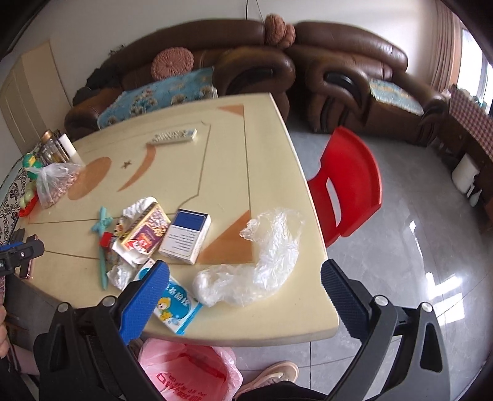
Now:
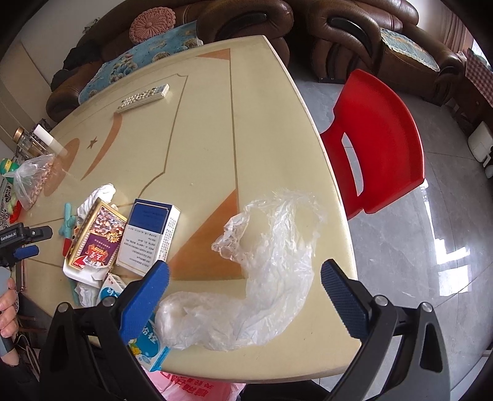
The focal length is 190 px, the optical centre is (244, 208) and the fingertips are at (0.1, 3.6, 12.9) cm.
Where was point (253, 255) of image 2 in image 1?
[262, 240]
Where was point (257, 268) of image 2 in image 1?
[264, 247]
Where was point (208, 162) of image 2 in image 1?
[230, 191]
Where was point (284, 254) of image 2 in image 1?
[280, 240]
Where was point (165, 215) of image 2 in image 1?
[202, 220]
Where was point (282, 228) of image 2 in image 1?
[279, 226]
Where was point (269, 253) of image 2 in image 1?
[271, 239]
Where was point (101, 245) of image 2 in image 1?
[149, 236]
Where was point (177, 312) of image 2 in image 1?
[210, 278]
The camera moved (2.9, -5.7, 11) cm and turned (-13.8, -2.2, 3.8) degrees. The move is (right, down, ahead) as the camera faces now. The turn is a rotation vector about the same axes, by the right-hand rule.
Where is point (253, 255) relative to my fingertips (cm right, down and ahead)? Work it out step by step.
Same point in image 1: (262, 240)
Lens distortion: small
With the camera's turn undone = (262, 240) rotated by (13.8, 2.2, -3.8) degrees = (270, 192)
Disparity in y = 192 - 255 = -63 px
Pixels from centre = 192 - 208 = -16 px
Depth = (focal length × move down - pixels from centre × move ahead) / disparity = (190 × (-5.7) - (-16) × 11) / (-63) = (-1083 - (-176)) / (-63) = -907 / (-63) = 14.4 cm
Right of the camera = (x - centre x) × depth / focal length = (253 - 244) × 14.4 / 190 = 0.7 cm
Down from the camera = (y - centre y) × depth / focal length = (255 - 208) × 14.4 / 190 = 3.6 cm
From the fingertips = (right, down, depth) - fingertips = (0.7, 3.6, 14.4) - (0.1, 3.6, 12.9) = (0.6, 0.0, 1.5) cm
If I closed now, would that point be between the fingertips? maybe
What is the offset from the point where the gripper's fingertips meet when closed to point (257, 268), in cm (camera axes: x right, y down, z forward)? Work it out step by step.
Same point in image 1: (264, 247)
Lens distortion: small
With the camera's turn undone = (264, 247) rotated by (13.8, 2.2, -3.8) degrees = (272, 199)
Disparity in y = 199 - 268 = -69 px
Pixels from centre = 199 - 208 = -9 px
Depth = (focal length × move down - pixels from centre × move ahead) / disparity = (190 × (-5.7) - (-9) × 11) / (-69) = (-1083 - (-99)) / (-69) = -984 / (-69) = 14.3 cm
Right of the camera ≈ 1.0 cm
Down from the camera ≈ 4.7 cm
From the fingertips = (right, down, depth) - fingertips = (1.0, 4.7, 14.3) - (0.1, 3.6, 12.9) = (0.9, 1.1, 1.4) cm
If I closed now, would that point be between the fingertips? maybe
